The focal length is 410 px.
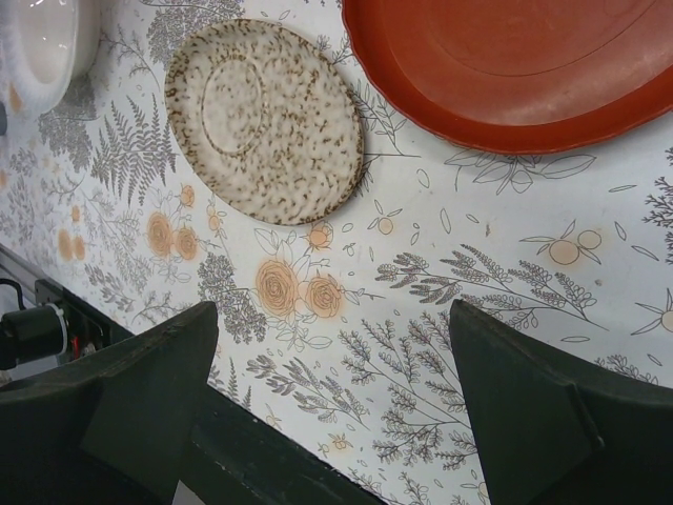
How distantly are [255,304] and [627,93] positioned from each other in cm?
24.5

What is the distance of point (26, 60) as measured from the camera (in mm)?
425

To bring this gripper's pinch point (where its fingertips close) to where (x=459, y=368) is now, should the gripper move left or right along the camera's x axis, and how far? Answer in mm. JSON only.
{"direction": "right", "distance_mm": 42}

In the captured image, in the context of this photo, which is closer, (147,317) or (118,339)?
(147,317)

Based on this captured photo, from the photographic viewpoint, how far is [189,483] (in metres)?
0.392

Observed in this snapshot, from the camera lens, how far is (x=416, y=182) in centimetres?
21.4

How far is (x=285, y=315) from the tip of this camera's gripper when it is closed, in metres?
0.141

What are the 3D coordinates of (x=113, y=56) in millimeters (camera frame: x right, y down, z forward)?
(-206, -185, 376)

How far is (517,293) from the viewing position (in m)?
0.191

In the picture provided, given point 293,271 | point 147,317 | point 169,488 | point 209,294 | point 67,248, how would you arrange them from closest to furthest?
point 169,488 → point 293,271 → point 209,294 → point 147,317 → point 67,248

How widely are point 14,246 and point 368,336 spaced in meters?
0.627

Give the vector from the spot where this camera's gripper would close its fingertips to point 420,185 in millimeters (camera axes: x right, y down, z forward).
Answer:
(44, -56, 64)

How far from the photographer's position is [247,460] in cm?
33.2

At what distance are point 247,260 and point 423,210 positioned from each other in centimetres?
14.2

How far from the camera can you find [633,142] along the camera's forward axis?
158mm

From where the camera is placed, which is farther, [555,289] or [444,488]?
[444,488]

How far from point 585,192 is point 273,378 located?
228 mm

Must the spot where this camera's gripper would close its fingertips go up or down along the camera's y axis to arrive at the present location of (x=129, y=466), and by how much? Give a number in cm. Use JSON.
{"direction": "down", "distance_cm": 2.5}

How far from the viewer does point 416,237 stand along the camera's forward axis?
0.218m

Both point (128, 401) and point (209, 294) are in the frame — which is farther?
point (209, 294)

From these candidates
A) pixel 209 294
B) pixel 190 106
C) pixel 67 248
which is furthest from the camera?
pixel 67 248

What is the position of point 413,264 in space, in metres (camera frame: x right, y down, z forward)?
(0.041, 0.004, 0.221)

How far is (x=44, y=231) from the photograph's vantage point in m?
0.533

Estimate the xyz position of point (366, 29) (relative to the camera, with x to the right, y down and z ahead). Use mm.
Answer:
(15, -113, 205)

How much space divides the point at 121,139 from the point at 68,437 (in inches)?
15.08

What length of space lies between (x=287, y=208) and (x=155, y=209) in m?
0.169

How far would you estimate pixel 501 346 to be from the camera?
0.332 ft
